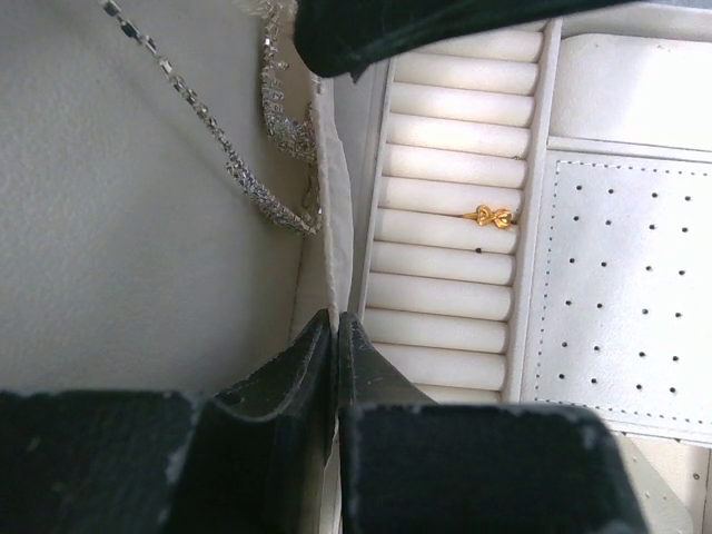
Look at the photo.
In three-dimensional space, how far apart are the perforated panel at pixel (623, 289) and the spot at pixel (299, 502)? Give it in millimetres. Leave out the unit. 151
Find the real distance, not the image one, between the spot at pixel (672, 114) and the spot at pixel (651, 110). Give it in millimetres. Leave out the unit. 8
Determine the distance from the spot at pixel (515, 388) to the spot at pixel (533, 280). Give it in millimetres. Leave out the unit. 42
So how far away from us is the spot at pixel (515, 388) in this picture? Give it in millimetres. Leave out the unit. 163
